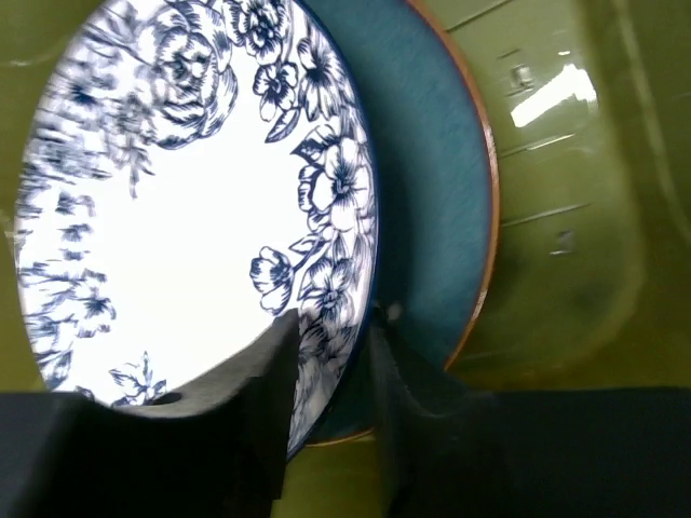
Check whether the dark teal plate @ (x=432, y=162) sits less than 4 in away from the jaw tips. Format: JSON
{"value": true}
